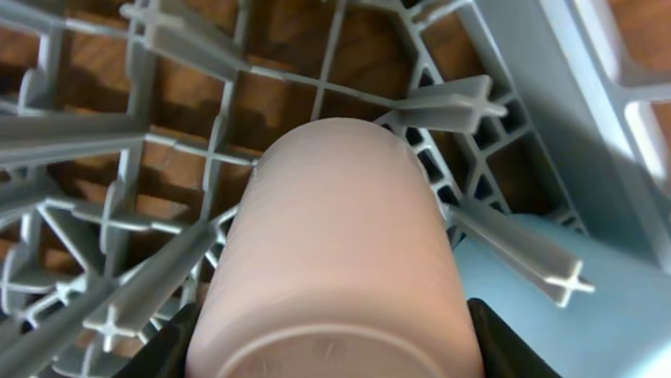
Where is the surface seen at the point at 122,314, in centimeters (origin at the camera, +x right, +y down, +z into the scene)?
(-5.4, 3.2, 9.7)

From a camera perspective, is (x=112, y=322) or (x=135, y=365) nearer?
(x=135, y=365)

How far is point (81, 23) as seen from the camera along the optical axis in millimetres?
156

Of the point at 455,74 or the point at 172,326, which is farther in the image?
the point at 455,74

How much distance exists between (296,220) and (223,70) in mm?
81

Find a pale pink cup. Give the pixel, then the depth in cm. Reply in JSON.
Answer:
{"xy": [340, 254], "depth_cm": 7.8}

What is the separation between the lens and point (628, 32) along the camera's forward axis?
0.176 m

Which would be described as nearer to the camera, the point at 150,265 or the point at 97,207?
the point at 150,265

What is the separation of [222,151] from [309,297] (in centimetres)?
11.6

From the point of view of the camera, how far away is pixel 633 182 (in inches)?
5.10

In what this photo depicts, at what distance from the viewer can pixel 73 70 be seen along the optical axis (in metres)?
0.171

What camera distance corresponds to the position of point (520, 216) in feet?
0.569

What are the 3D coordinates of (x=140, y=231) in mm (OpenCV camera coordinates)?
(-91, 20, 179)

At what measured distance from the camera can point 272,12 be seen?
168mm

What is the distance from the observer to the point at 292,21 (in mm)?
169

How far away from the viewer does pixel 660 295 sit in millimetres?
101

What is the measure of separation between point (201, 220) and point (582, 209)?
168 mm

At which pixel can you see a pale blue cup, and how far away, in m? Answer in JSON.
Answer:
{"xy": [577, 314], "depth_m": 0.106}

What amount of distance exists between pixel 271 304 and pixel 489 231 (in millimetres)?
92
